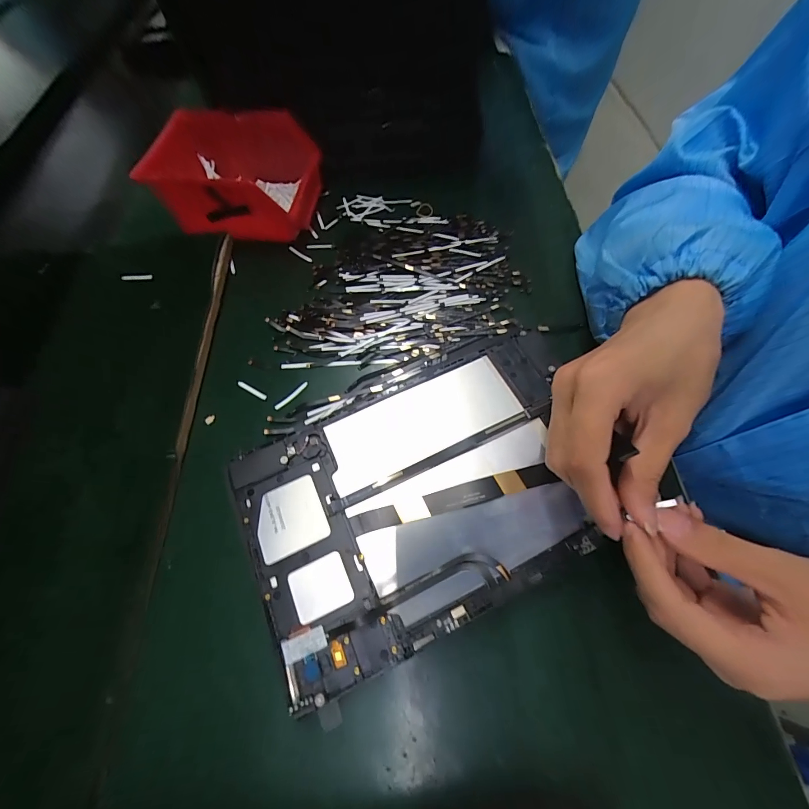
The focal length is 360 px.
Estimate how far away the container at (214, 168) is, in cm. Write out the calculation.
Opposite edges: (129, 175), (320, 175)
Actual size ≈ 19.0 cm
Apparent size = 320 - 129 = 191 px
Distance = focal length · actual size / apparent size = 360 · 19.0 / 191 = 35.8 cm
